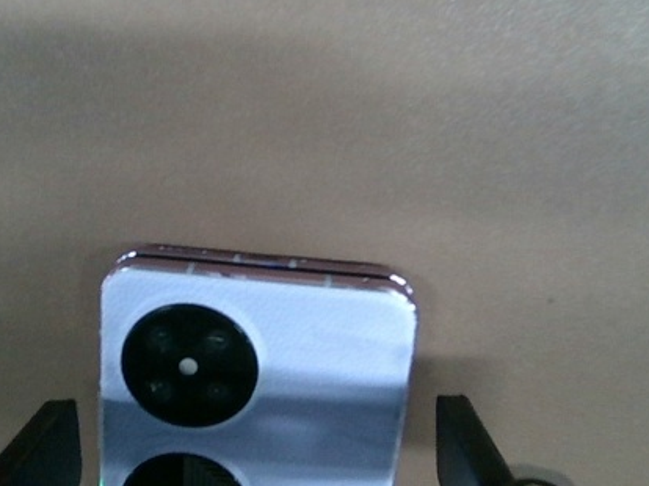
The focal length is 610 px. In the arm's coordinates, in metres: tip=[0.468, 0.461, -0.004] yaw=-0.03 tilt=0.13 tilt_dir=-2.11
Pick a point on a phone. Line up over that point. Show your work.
Phone: at (257, 420)
Going straight down, the gripper lands at: (258, 408)
Gap right in the image: about 0.003 m
Gap up in the image: about 0.011 m
Image right, in the arm's axes = (cos(yaw), sin(yaw)) = (cos(-0.03), sin(-0.03)) = (1.000, -0.030)
Image up, in the arm's axes = (-sin(yaw), cos(yaw)) = (0.030, 1.000)
Move = gap right * image right + gap up * image up = 0.003 * (1.000, -0.030) + 0.011 * (0.030, 1.000) = (0.003, 0.011) m
Target = tip + move = (0.468, 0.461) + (0.003, 0.011) = (0.471, 0.472) m
Distance to move = sqrt(0.003^2 + 0.011^2) = 0.011 m
Lined up before moving (within 0.02 m)? 0.011 < 0.02, so yes
